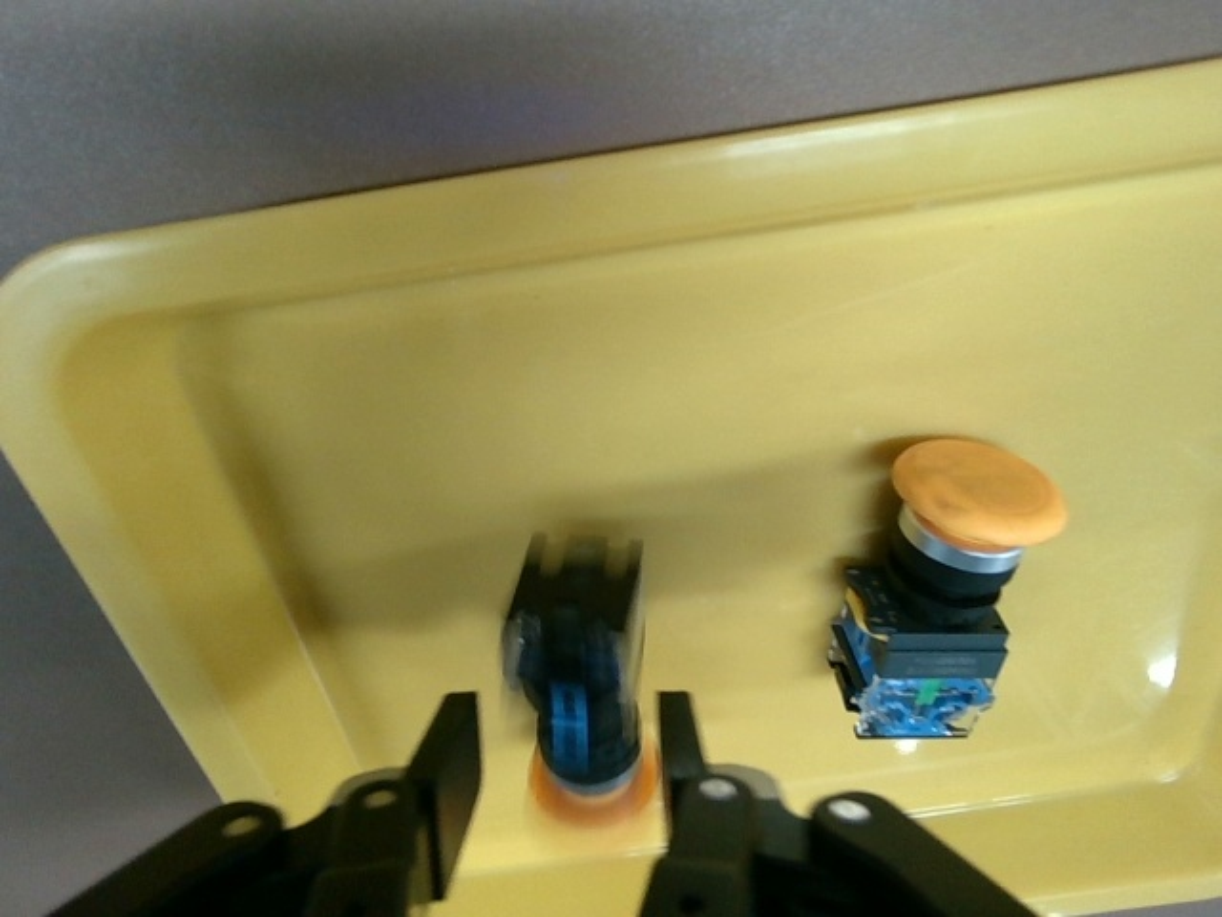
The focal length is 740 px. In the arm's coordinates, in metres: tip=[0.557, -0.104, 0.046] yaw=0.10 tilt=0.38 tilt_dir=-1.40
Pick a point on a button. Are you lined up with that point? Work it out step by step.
Button: pixel (573, 692)
Going straight down, the gripper lands at: (566, 730)
Error right in the image: about 0.002 m
Error up in the image: about 0.010 m
Image right, in the arm's axes = (cos(yaw), sin(yaw)) = (cos(0.10), sin(0.10)) = (0.995, 0.100)
Image up, in the arm's axes = (-sin(yaw), cos(yaw)) = (-0.100, 0.995)
Move = error right * image right + error up * image up = 0.002 * (0.995, 0.100) + 0.010 * (-0.100, 0.995) = (0.001, 0.010) m
Goal = tip + move = (0.557, -0.104) + (0.001, 0.010) = (0.558, -0.094) m
Distance to move = sqrt(0.001^2 + 0.010^2) = 0.010 m
Lined up (within 0.02 m)? 0.010 < 0.02, so yes
